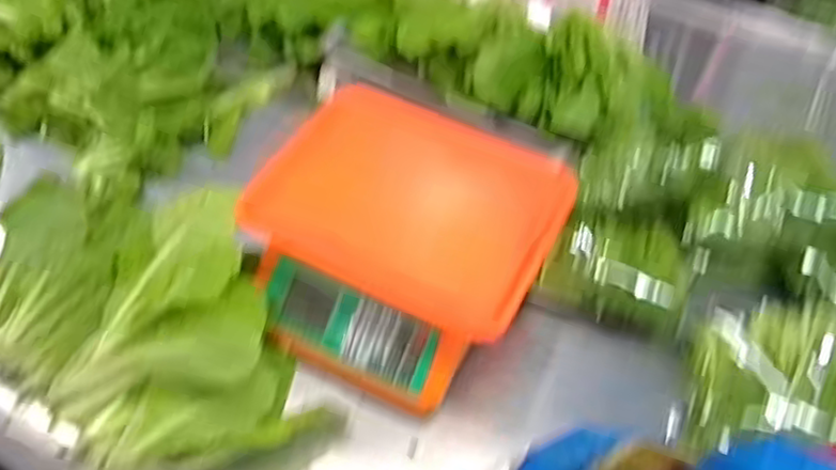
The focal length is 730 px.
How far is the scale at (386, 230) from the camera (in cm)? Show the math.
Edges: (253, 176), (520, 309)
True size ≈ 30.7 cm
Size in the image = √((520 − 253)² + (309 − 176)²) = 298 px
Distance from the camera = focal length × true size ÷ size in the image = 730 × 30.7 ÷ 298 = 75.2 cm
